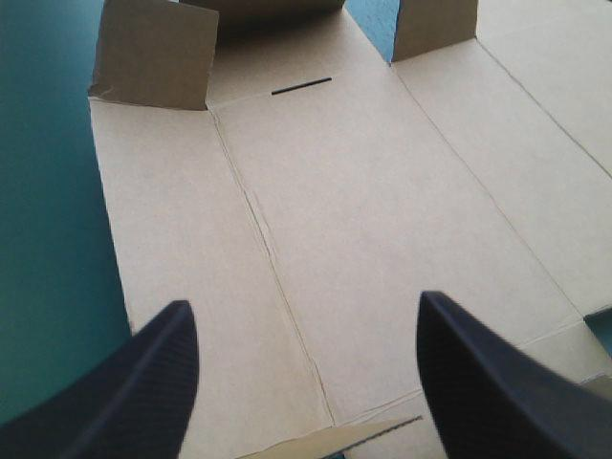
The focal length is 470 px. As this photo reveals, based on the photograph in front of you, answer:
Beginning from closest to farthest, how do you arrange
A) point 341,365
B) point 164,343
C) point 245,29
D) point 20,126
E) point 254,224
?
point 164,343, point 341,365, point 254,224, point 20,126, point 245,29

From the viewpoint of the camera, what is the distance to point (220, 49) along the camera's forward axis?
0.469 m

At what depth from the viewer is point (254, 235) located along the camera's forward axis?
349 mm

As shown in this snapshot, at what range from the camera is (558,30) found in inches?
19.36

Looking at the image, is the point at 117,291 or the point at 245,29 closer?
the point at 117,291

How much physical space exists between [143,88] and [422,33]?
25.9 cm

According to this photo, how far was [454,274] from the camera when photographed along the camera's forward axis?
0.333 m

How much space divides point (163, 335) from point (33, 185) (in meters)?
0.335

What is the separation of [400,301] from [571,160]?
0.199 metres

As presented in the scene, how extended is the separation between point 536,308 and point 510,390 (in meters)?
0.279

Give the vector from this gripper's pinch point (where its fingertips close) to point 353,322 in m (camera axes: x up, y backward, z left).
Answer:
(-0.046, -0.193, -0.032)

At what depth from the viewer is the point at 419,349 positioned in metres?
0.117

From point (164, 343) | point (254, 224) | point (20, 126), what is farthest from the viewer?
point (20, 126)

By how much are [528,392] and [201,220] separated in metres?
0.304

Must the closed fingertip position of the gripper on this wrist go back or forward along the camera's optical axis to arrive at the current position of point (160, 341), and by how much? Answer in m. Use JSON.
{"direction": "back", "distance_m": 0.026}

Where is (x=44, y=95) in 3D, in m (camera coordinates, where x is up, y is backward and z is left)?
(0.100, -0.431, 0.233)

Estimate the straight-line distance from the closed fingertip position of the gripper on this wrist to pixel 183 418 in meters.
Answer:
0.035

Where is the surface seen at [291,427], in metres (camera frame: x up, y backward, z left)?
(-0.130, -0.278, 0.007)

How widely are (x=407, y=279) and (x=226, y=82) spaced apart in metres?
0.247

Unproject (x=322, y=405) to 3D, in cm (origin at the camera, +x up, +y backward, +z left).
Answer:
(-12.0, -28.5, -1.2)

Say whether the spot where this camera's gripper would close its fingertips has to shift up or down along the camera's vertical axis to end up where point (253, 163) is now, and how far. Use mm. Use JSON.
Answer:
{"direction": "up", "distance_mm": 67}

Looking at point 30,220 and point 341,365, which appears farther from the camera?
point 30,220

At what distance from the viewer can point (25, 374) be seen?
0.965ft

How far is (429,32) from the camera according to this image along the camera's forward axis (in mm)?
452

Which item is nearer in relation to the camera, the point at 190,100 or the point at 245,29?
the point at 190,100

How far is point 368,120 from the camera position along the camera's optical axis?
0.417m

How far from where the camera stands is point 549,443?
6.0 centimetres
